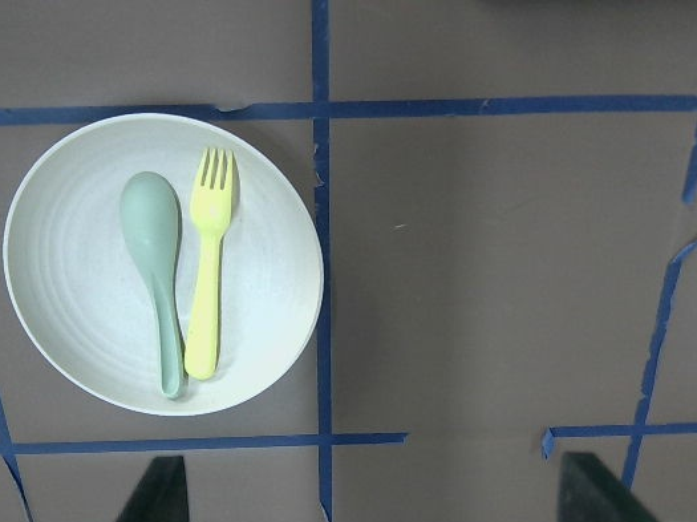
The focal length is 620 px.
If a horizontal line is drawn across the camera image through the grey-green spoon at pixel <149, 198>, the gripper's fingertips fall below it.
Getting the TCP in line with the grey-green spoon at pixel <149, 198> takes 5.0 inches to the left and 2.5 inches up.
